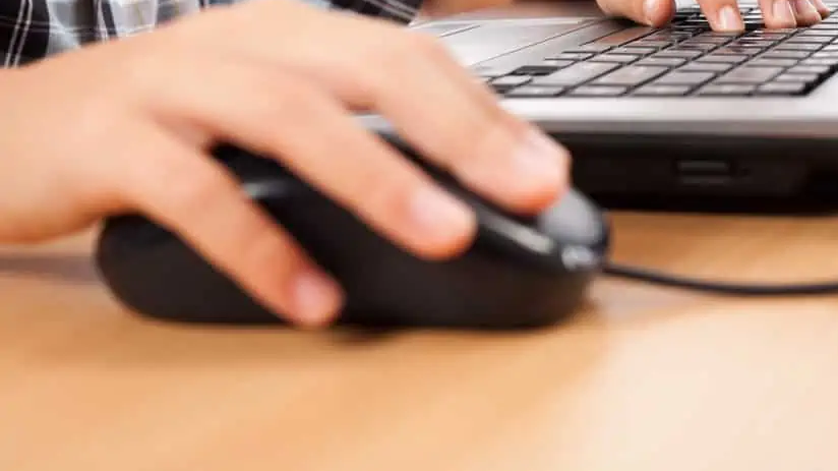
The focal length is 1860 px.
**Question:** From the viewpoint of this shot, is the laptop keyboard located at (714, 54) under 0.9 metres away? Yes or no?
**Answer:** Yes.

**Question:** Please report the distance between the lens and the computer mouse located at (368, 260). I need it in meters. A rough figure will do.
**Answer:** 0.43 metres.

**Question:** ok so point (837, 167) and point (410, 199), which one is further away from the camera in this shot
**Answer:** Point (837, 167).

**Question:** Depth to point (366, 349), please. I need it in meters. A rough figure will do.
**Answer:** 0.43 metres.

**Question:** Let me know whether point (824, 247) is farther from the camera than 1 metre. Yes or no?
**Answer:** No.

